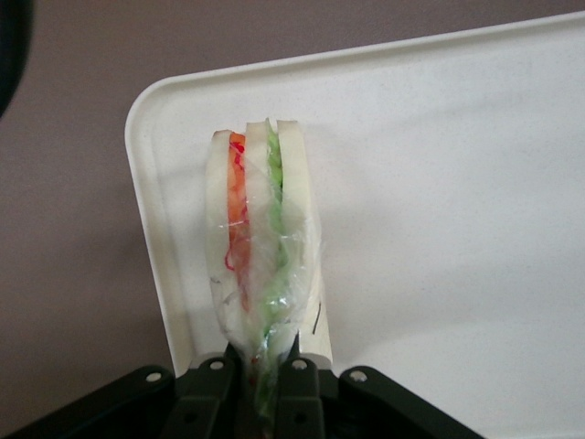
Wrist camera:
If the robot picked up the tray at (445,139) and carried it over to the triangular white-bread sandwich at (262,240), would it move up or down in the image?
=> down
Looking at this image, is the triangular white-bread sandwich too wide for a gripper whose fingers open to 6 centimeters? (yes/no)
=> no
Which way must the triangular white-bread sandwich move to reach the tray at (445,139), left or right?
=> right
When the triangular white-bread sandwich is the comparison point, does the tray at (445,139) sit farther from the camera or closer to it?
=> farther
